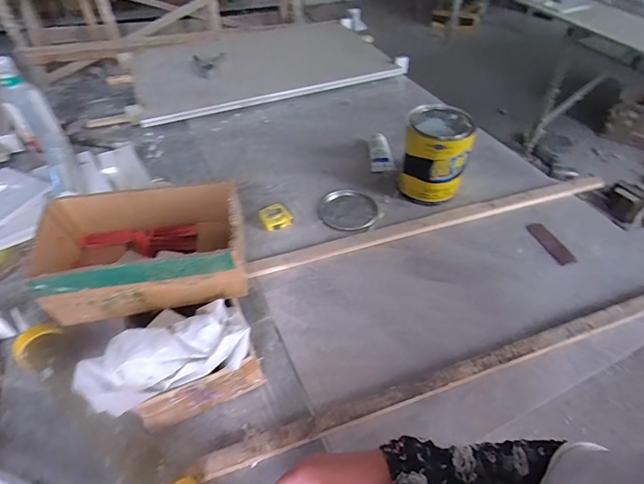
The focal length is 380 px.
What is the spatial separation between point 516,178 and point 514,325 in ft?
1.93

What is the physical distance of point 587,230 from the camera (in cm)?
82.6

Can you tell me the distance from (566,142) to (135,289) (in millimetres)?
2627

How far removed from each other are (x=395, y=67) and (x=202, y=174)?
2.456 ft

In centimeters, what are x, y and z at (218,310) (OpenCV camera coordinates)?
(-13.8, 9.1, 50.7)

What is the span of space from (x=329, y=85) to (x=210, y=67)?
0.38 m

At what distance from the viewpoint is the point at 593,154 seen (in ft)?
7.42

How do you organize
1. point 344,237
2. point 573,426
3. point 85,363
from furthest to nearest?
1. point 573,426
2. point 344,237
3. point 85,363

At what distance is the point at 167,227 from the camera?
60.9 cm

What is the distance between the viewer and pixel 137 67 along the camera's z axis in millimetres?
1262

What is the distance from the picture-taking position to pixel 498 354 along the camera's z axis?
1.971 feet

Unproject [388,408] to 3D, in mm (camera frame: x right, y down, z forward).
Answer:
(96, 240, 553)

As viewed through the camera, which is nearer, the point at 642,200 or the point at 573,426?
the point at 573,426

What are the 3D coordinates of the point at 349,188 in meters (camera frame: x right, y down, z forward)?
(0.065, -0.126, 0.902)

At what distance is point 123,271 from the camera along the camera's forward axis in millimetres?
472

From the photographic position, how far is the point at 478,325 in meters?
0.67

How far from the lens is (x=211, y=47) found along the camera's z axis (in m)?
1.32

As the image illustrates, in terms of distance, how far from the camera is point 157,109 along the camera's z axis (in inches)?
44.01

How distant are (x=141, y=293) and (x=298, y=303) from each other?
10.81 inches

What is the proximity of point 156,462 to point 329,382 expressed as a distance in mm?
253

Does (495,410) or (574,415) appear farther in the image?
(574,415)

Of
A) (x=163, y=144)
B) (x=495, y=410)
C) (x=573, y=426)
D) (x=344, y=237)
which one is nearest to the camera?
(x=495, y=410)

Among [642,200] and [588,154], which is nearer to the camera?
[642,200]
